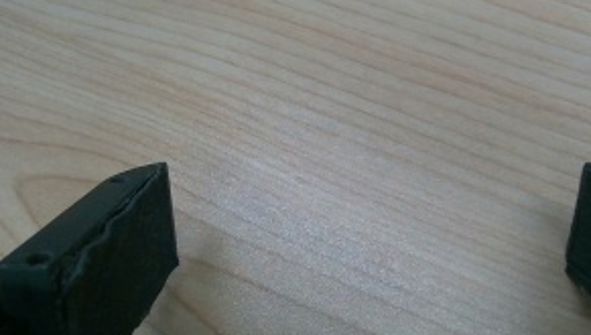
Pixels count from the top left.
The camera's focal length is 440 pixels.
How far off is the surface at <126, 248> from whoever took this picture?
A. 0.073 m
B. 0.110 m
A.
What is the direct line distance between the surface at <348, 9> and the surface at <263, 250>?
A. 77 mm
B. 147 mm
A.
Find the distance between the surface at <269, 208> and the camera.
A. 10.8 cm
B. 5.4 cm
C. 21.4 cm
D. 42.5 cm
A.
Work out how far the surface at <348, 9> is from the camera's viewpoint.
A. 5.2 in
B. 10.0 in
A.
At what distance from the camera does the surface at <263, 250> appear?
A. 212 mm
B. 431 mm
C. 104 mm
C.
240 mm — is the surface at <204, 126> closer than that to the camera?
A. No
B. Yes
B.
